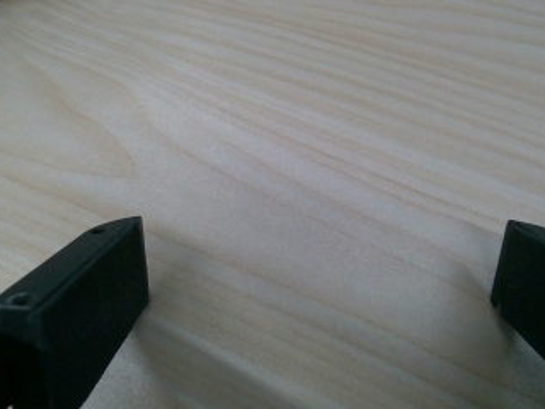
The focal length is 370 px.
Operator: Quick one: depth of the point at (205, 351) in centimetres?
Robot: 9.4
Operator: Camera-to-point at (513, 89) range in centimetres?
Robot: 13.0
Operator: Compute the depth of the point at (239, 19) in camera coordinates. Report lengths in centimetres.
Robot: 15.1
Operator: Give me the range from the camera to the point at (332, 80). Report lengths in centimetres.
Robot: 13.5
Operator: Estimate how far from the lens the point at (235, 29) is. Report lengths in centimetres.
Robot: 14.8
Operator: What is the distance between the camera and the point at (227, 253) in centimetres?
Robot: 10.6
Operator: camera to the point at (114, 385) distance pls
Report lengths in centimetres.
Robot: 9.1
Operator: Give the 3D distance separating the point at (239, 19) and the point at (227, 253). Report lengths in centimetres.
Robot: 10.0
